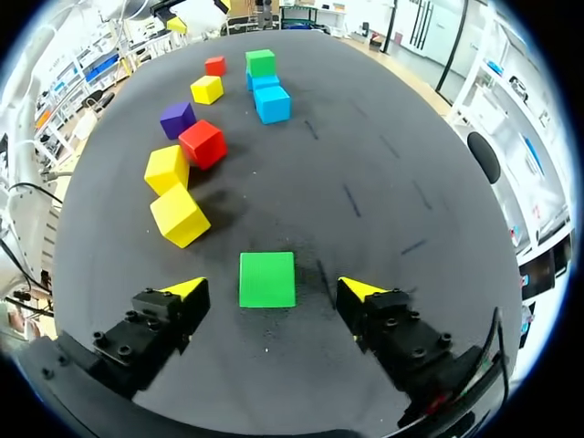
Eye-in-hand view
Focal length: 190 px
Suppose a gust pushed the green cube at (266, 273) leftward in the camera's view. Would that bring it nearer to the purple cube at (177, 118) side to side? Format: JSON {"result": "yes"}
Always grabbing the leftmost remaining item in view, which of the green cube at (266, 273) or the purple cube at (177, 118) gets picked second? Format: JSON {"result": "the green cube"}
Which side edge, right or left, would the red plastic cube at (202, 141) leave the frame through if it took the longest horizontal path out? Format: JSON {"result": "right"}
